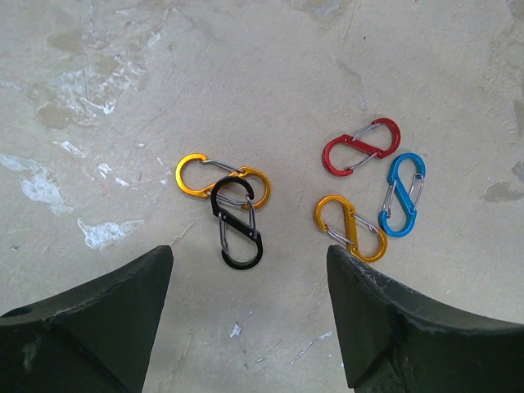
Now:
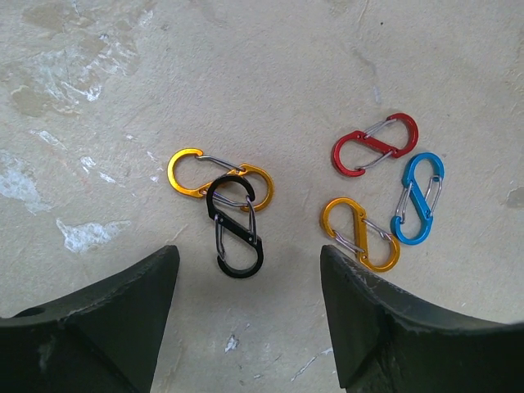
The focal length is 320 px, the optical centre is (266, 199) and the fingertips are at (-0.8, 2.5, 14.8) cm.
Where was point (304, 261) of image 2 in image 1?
[301, 253]
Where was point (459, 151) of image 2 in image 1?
[439, 150]
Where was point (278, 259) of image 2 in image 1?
[277, 252]
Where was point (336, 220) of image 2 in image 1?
[329, 216]
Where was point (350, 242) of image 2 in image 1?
[341, 236]
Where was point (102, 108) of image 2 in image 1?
[117, 120]
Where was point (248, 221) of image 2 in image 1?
[249, 218]
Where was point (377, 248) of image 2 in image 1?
[366, 241]
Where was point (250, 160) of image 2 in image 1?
[249, 163]
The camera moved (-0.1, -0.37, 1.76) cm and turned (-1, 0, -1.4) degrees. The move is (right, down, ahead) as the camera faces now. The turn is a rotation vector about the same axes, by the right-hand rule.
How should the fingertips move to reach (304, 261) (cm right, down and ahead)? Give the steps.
Same point in image 1: (301, 253)
Lens distortion: small
With the camera's turn undone = (301, 253) rotated by (1, 0, 1.4) degrees = (300, 248)
Shift in y = 248 - 261 = -13 px
Pixels from centre = 248 - 199 = 49 px
Depth = (focal length * move down - pixels from centre * move ahead) / shift = (320 * (-0.37) - 49 * 1.76) / (-13) = (-118.4 - 86.24) / (-13) = -204.64 / (-13) = 15.7 cm
Right of the camera = (x - centre x) * depth / focal length = (304 - 266) * 15.7 / 320 = 1.9 cm
Down from the camera = (y - centre y) * depth / focal length = (261 - 199) * 15.7 / 320 = 3.0 cm
From the fingertips = (right, down, depth) - fingertips = (1.9, 3.0, 15.7) - (-0.8, 2.5, 14.8) = (2.7, 0.5, 0.9) cm
If I closed now, would that point be between the fingertips? maybe
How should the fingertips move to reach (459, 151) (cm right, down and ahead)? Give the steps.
Same point in image 1: (439, 150)
Lens distortion: small
With the camera's turn undone = (439, 150) rotated by (1, 0, 1.4) degrees = (441, 149)
Shift in x = 441 - 459 = -18 px
Pixels from centre = 441 - 266 = 175 px
Depth = (focal length * move right - pixels from centre * move ahead) / shift = (320 * (-0.1) - 175 * 1.76) / (-18) = (-32 - 308) / (-18) = -340 / (-18) = 18.9 cm
Right of the camera: about 11.6 cm
Down from the camera: about -2.9 cm
From the fingertips = (right, down, depth) - fingertips = (11.6, -2.9, 18.9) - (-0.8, 2.5, 14.8) = (12.4, -5.4, 4.1) cm
If I closed now, would that point be between the fingertips? no
